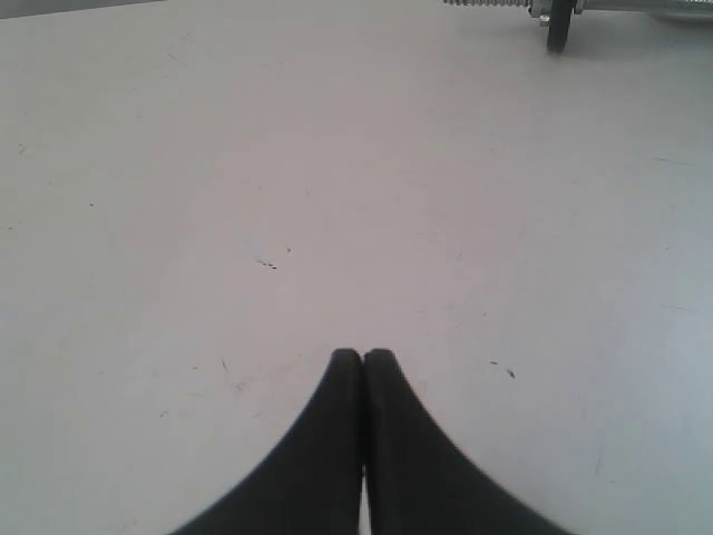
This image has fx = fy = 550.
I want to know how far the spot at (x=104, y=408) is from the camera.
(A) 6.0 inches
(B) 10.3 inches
(B) 10.3 inches
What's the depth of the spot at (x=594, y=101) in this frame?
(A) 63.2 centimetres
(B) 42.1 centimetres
(B) 42.1 centimetres
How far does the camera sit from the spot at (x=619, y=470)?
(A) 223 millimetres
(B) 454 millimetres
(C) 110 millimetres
(A) 223 millimetres
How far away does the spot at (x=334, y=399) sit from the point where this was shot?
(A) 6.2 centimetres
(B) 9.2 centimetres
(B) 9.2 centimetres
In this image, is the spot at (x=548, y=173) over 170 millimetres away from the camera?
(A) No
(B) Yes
(B) Yes
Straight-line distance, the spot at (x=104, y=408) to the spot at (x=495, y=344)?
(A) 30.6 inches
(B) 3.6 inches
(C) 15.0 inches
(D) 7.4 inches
(D) 7.4 inches
